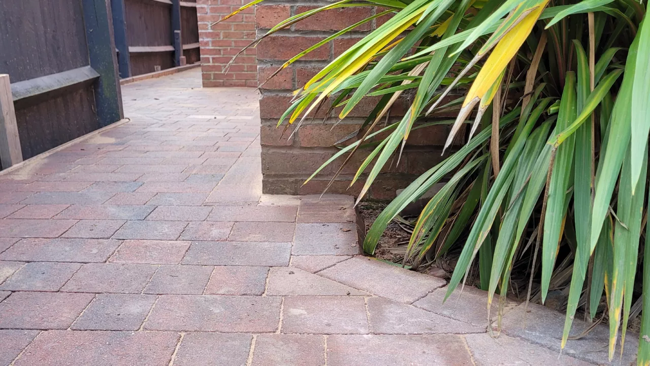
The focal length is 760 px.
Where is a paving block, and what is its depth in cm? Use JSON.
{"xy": [100, 348], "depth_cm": 130.9}
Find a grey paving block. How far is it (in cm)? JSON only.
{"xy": [215, 313], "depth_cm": 142.1}
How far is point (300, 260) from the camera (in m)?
1.640
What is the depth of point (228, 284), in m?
1.529
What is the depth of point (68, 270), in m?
1.591
